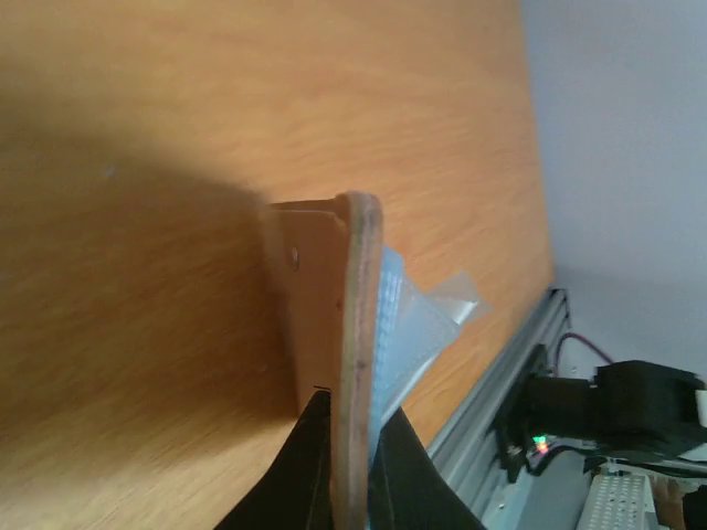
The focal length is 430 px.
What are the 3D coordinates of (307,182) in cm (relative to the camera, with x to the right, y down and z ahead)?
(-2.2, -4.1, 22.6)

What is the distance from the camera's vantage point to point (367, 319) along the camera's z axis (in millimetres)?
73

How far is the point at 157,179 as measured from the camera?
0.158 m

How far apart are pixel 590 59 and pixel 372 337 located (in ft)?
2.353

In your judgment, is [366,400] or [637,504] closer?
[366,400]

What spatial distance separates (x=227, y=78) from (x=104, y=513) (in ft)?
0.555

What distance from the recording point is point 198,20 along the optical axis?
0.178 metres

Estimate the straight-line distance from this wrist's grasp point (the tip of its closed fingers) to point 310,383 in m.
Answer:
0.101

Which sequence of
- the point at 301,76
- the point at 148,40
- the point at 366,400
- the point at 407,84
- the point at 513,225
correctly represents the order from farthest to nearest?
1. the point at 513,225
2. the point at 407,84
3. the point at 301,76
4. the point at 148,40
5. the point at 366,400

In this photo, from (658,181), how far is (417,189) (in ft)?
1.601

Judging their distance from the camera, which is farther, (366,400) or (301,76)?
(301,76)

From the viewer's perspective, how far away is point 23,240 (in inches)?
4.84

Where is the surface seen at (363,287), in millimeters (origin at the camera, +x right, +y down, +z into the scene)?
(2, 4, 73)

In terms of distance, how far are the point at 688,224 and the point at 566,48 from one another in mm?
310

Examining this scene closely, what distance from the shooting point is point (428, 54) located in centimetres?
36.6

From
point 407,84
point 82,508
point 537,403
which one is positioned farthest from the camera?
point 537,403

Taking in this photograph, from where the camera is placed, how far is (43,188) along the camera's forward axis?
5.04 inches

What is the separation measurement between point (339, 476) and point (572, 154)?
0.715 meters

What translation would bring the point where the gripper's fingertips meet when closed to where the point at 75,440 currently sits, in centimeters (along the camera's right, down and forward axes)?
(-8.3, 2.0, 3.4)

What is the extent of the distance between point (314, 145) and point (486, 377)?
0.288 meters

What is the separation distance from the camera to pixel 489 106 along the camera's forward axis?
1.621ft

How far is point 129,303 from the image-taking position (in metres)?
0.146

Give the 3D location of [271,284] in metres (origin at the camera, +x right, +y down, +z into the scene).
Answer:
(-0.036, 0.010, 0.198)

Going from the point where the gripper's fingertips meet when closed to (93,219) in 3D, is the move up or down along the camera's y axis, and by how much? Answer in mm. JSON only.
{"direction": "up", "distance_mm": 48}

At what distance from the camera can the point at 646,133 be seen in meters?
0.606

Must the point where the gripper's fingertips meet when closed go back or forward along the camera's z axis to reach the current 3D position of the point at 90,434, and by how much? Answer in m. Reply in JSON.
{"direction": "forward", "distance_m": 0.037}

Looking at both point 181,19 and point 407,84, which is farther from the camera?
point 407,84
